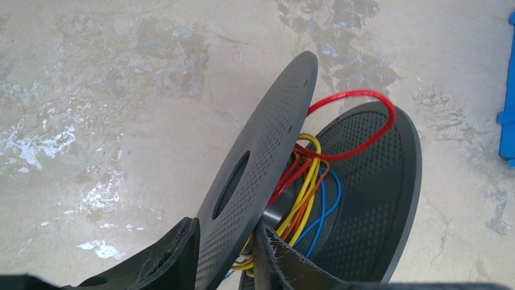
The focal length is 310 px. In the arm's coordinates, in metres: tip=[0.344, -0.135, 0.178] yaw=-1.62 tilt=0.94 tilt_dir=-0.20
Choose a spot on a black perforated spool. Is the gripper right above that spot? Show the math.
Black perforated spool: at (256, 179)
Where the gripper would land: (225, 224)
Offset right in the picture ≈ 0.011 m
Offset up in the picture ≈ 0.022 m
Picture right, in the arm's axes = (cos(yaw), sin(yaw)) = (cos(-1.62), sin(-1.62)) = (-0.049, -0.999)
Picture up, in the arm's axes = (-sin(yaw), cos(yaw)) = (0.999, -0.049)
Move = offset right × picture right + offset up × picture up = 0.011 × (-0.049, -0.999) + 0.022 × (0.999, -0.049) = (0.021, -0.012) m
Goal = tip + move = (0.344, -0.135) + (0.021, -0.012) = (0.365, -0.147) m
Distance to move = √(0.021² + (-0.012)²) = 0.024 m
Lined up (within 0.02 m)? 0.024 ≥ 0.02, so no
